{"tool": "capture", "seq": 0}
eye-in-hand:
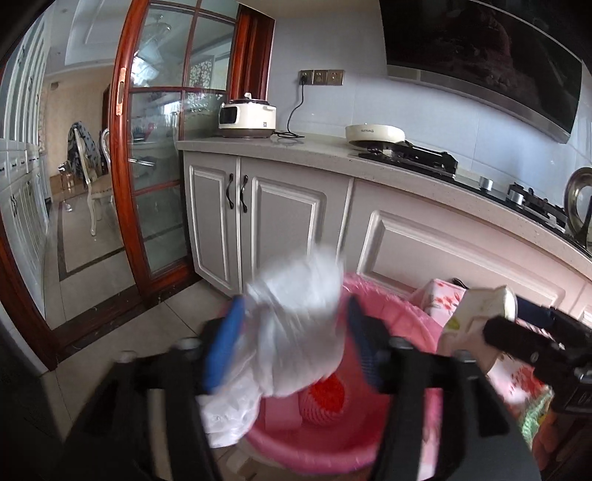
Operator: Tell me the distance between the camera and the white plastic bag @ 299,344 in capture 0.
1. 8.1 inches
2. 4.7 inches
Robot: 2
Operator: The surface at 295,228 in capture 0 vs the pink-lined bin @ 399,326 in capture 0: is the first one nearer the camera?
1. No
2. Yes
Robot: 1
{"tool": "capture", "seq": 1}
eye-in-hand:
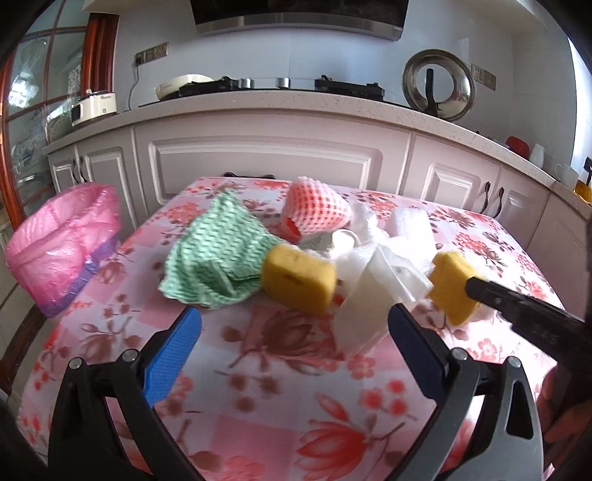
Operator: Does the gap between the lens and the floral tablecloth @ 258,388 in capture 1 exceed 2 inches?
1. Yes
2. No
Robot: 1
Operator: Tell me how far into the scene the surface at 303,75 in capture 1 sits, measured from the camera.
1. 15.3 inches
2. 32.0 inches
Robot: 2
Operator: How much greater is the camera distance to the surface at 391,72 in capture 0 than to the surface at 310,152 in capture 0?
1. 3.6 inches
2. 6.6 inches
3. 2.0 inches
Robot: 2
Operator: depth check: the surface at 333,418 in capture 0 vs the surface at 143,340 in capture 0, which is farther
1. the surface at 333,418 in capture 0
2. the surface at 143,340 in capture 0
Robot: 2
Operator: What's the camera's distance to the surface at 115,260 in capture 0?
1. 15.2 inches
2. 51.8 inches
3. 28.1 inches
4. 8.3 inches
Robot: 2
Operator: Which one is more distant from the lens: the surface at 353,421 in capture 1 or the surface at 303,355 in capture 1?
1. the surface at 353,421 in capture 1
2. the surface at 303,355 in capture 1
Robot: 2
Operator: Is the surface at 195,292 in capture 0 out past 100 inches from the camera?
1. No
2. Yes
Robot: 1
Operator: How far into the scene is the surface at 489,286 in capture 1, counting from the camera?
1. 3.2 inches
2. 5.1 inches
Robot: 2
